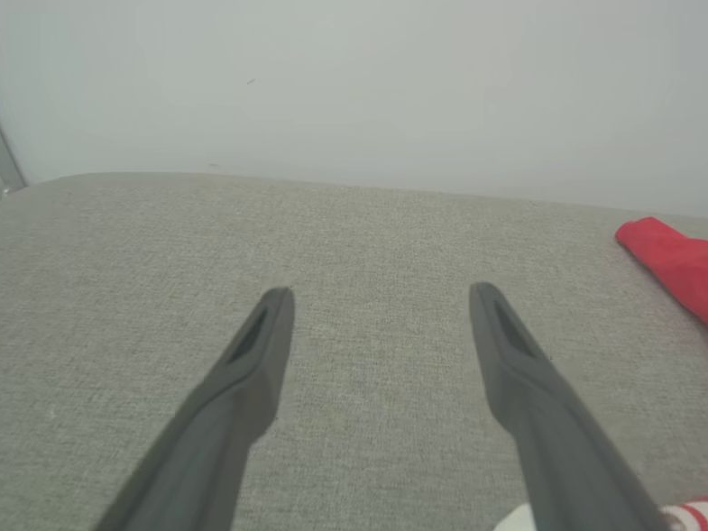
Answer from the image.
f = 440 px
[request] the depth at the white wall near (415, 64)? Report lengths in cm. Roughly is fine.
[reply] About 48 cm
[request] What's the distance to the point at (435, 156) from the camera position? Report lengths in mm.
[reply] About 542 mm
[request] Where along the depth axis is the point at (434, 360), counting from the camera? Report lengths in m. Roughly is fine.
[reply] About 0.22 m
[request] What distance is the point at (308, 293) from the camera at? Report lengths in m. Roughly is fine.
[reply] About 0.27 m
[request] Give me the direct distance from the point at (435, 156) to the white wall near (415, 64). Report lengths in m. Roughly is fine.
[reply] About 0.11 m
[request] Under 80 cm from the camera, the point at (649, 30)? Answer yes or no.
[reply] Yes
